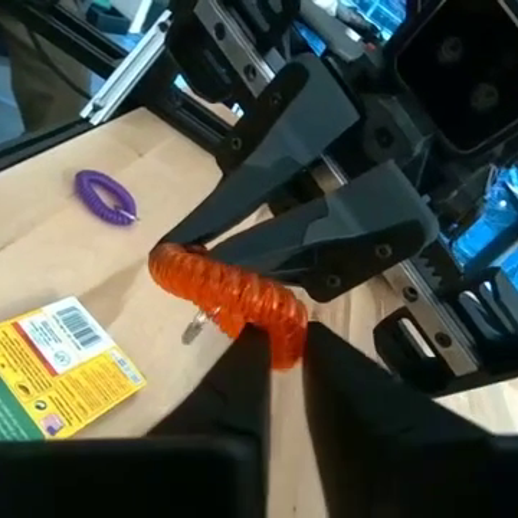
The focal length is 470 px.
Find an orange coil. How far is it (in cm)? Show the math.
Position in the image: (241, 297)
Endpoints: (214, 320), (248, 272)
Span in the image = sqrt((248 - 214)**2 + (320 - 272)**2) = 59 px
Physical span ~ 1.3 cm
Distance = focal length * physical span / span in the image = 470 * 1.3 / 59 = 10.4 cm
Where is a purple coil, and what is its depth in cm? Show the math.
Position in the image: (118, 215)
Endpoints: (77, 174), (134, 220)
Span in the image = sqrt((134 - 77)**2 + (220 - 174)**2) = 73 px
Physical span ~ 6.0 cm
Distance = focal length * physical span / span in the image = 470 * 6.0 / 73 = 38.6 cm
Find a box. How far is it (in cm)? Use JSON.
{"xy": [19, 382], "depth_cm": 22.5}
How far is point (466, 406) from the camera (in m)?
0.465
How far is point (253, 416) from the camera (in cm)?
6.3
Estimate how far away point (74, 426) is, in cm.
22.4
